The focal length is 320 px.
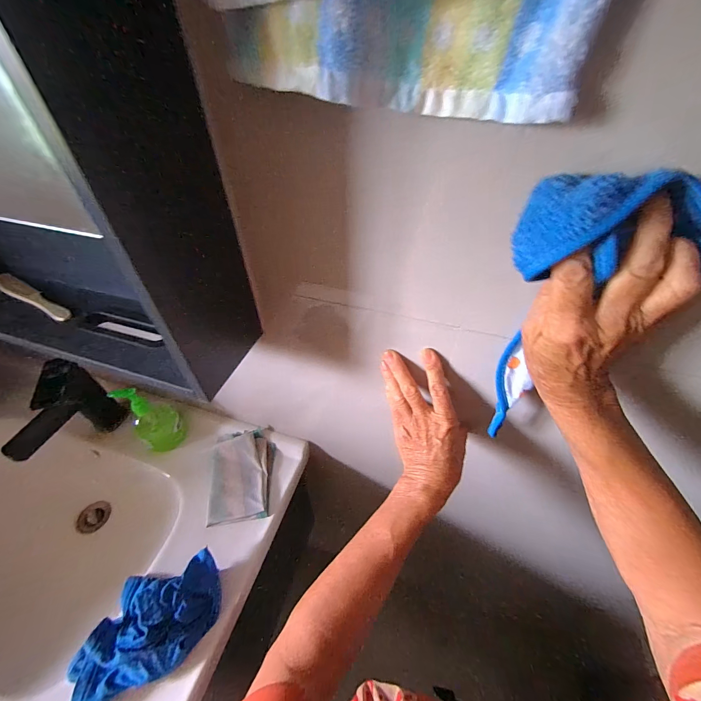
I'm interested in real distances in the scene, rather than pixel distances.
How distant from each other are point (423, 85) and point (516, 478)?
0.695 meters

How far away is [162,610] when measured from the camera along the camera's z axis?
15.91 inches

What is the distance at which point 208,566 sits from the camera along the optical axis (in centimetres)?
45.1

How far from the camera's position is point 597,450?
248mm

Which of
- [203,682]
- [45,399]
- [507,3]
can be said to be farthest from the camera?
[45,399]

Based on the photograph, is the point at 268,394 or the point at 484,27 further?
the point at 268,394

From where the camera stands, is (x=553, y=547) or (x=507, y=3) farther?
(x=553, y=547)

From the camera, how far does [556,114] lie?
0.172 meters

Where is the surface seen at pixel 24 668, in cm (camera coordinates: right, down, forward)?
(-53.3, 52.0, 52.8)

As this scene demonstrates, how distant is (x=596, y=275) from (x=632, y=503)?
0.591 ft

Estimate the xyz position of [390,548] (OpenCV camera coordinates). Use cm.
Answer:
(3.7, 18.6, 30.3)

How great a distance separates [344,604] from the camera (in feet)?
0.911

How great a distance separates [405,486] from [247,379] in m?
0.382

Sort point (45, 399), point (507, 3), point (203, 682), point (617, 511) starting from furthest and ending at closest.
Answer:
point (45, 399)
point (203, 682)
point (617, 511)
point (507, 3)

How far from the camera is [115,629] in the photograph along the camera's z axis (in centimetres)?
41.0

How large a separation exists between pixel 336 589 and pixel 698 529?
0.948 ft

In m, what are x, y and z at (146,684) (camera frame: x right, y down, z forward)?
(-0.241, 0.394, 0.381)

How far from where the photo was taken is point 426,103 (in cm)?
19.4

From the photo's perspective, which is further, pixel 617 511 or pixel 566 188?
pixel 617 511

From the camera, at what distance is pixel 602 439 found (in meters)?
0.247

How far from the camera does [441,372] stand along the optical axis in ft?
1.137

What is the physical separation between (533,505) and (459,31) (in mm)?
718

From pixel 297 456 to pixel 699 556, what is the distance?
0.504m
